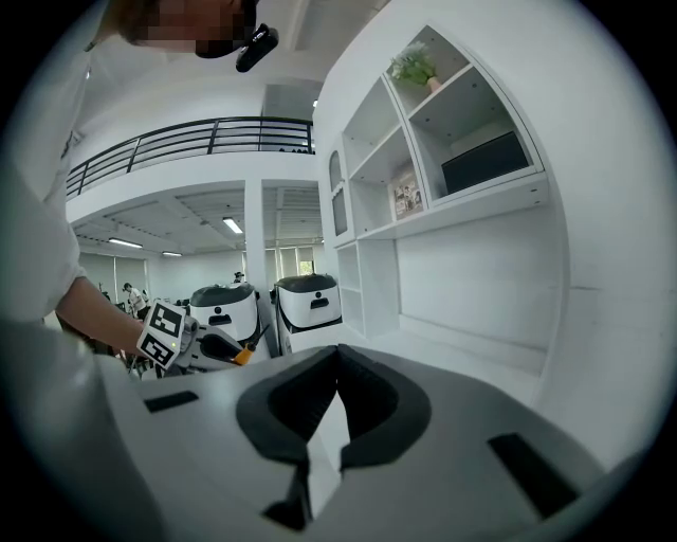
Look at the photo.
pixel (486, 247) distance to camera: 42.0cm
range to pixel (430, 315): 66.1cm
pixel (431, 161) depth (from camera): 37.4cm
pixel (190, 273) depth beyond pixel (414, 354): 376.1cm
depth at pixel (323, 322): 127.3cm
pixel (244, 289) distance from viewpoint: 116.5cm
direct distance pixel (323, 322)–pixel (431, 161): 123.4cm
